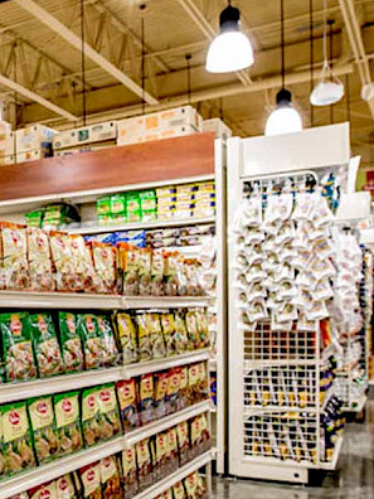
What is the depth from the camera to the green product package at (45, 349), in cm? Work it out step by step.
Edge pixels: (40, 312), (52, 375)
True span across the line of sight ≈ 21.0 cm
Apparent span = √((52 − 40)² + (375 − 312)²) = 64 px
Focal length ≈ 590 px
Distance from the camera = focal length × true span / apparent span = 590 × 21.0 / 64 = 193.6 cm
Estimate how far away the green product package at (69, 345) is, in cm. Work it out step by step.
Edge pixels: (66, 311), (74, 371)
True span across the line of sight ≈ 20.8 cm
Apparent span = √((74 − 66)² + (371 − 311)²) = 61 px
Distance from the camera = focal length × true span / apparent span = 590 × 20.8 / 61 = 201.2 cm
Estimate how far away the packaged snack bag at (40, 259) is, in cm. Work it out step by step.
Edge pixels: (36, 227), (44, 291)
True span across the line of sight ≈ 21.1 cm
Apparent span = √((44 − 36)² + (291 − 227)²) = 64 px
Distance from the camera = focal length × true span / apparent span = 590 × 21.1 / 64 = 194.5 cm
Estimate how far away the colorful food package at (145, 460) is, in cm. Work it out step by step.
Edge pixels: (143, 439), (146, 486)
True span across the line of sight ≈ 19.6 cm
Apparent span = √((146 − 143)² + (486 − 439)²) = 47 px
Distance from the camera = focal length × true span / apparent span = 590 × 19.6 / 47 = 246.0 cm
